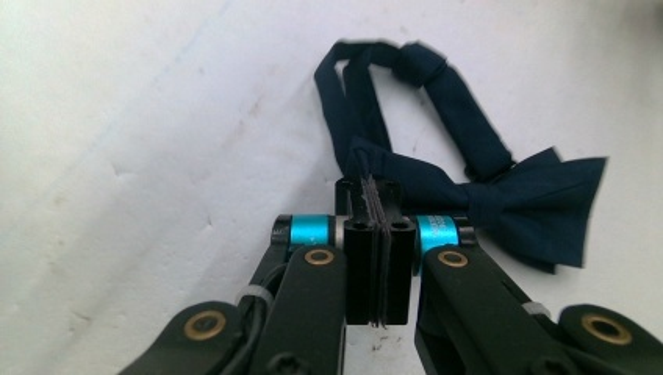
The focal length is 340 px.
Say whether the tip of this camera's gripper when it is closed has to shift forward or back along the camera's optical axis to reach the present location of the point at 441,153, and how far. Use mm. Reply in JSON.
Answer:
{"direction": "forward", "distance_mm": 45}

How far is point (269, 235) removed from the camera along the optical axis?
0.414 ft

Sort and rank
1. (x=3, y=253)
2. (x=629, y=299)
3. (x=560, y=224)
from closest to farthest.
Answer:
(x=3, y=253) < (x=560, y=224) < (x=629, y=299)

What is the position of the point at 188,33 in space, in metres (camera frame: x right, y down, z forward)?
(-0.062, -0.067, 0.147)

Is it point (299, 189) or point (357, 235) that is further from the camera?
point (299, 189)

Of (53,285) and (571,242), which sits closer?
(53,285)

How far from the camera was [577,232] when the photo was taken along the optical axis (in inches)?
5.11

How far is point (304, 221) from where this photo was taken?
88mm

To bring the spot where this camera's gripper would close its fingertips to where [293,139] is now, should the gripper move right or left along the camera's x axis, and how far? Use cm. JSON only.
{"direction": "left", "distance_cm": 2.6}

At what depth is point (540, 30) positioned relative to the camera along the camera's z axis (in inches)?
8.18

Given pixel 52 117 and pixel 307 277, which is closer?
pixel 307 277

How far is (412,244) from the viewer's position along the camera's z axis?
80mm

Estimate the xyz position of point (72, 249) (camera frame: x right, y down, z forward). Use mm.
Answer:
(-84, 20, 110)

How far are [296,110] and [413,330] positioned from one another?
99 mm

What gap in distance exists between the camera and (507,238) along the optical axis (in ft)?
0.431

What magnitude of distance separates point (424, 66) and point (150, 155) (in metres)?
0.123

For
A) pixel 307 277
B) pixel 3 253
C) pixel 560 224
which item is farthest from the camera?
pixel 560 224

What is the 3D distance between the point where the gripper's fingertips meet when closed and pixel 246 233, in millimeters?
43

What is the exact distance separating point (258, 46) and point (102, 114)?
0.230 feet

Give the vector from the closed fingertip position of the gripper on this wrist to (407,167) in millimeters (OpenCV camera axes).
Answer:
(16, -14, 3)

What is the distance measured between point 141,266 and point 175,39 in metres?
0.095

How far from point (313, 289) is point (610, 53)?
0.264 meters

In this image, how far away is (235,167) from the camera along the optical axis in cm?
13.2

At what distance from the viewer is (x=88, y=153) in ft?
0.395

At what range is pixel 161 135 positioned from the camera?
0.424 ft

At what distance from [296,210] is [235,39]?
3.27 inches

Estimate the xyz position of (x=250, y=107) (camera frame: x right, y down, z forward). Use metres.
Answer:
(-0.034, -0.034, 0.142)
